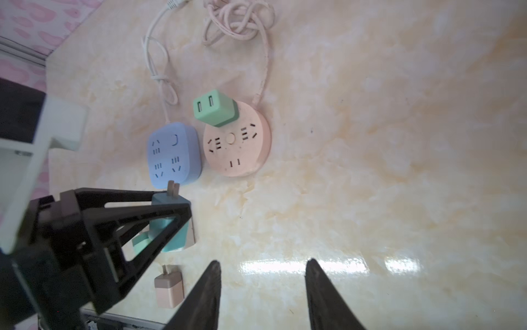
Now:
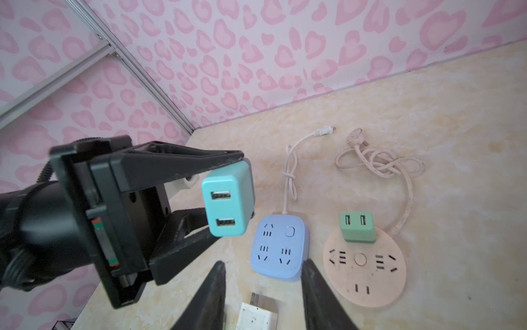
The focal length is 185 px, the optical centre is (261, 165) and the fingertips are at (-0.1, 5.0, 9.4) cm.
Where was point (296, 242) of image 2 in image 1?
[181, 147]
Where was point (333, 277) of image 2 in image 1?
[213, 163]
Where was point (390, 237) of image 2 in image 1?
[250, 106]
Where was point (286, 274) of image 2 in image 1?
[180, 179]
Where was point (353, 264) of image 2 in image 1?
[226, 145]
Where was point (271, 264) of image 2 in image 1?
[167, 177]
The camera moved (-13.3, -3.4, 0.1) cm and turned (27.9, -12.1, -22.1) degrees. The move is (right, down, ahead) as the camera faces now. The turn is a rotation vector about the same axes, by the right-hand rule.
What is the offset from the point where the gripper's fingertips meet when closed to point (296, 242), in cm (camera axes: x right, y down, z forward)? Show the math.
Match in image 1: (181, 147)
Lens distortion: small
Without the rotation = (181, 147) rotated by (-27.9, 12.1, 22.1) degrees = (217, 215)
Parallax in x = 217 - 296 = -79 px
Pixels from centre = 217 - 261 = -44 px
Depth = (focal length · move right - pixels from centre · move ahead) / parallax = (185 · (-13.3) - (-44) · 0.1) / (-79) = (-2460.5 - (-4.4)) / (-79) = -2456.1 / (-79) = 31.1 cm
Right of the camera ≈ 5.7 cm
Down from the camera ≈ 12.0 cm
From the fingertips = (right, down, depth) - fingertips = (5.7, 12.0, 31.1) - (-0.1, 5.0, 9.4) = (5.8, 7.0, 21.7) cm
If I closed now, would that point be between the fingertips? no
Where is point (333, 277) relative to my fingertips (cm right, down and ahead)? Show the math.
Match in image 1: (213, 163)
Lens distortion: small
Without the rotation = (213, 163) rotated by (-27.9, 12.1, 22.1) degrees = (236, 244)
Parallax in x = 236 - 333 = -97 px
Pixels from centre = 236 - 261 = -25 px
Depth = (focal length · move right - pixels from centre · move ahead) / parallax = (185 · (-13.3) - (-25) · 0.1) / (-97) = (-2460.5 - (-2.5)) / (-97) = -2458 / (-97) = 25.3 cm
Right of the camera ≈ 9.8 cm
Down from the camera ≈ 14.3 cm
From the fingertips = (right, down, depth) - fingertips = (9.8, 14.3, 25.3) - (-0.1, 5.0, 9.4) = (9.9, 9.3, 15.9) cm
If I closed now, would that point be between the fingertips? no
